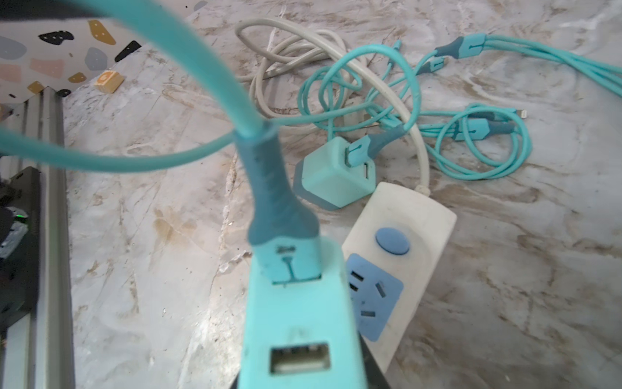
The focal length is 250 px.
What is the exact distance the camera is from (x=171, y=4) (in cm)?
46.9

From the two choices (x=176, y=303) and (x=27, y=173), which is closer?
(x=176, y=303)

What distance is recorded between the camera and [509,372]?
0.129 metres

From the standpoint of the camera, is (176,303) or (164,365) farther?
(176,303)

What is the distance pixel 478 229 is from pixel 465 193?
0.026 m

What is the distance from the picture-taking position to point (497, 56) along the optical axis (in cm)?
23.0

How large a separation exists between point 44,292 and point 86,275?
0.149 feet

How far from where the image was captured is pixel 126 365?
7.06 inches

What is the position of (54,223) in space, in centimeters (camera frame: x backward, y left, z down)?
(-27.3, 28.7, 3.0)

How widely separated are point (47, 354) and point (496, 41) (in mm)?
459

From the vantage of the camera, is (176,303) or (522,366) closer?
(522,366)

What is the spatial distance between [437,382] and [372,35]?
308 mm

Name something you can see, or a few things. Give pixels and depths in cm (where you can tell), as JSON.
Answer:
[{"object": "teal plug", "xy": [298, 327]}, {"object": "wooden block", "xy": [109, 82], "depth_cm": 37.4}, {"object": "grey cord", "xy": [316, 39]}]

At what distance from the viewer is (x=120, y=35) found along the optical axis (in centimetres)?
45.7

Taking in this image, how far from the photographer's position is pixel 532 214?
0.162 m

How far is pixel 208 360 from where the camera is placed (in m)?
0.167

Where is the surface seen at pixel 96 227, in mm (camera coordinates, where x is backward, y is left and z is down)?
(-254, 222, 33)

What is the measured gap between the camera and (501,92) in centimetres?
21.1
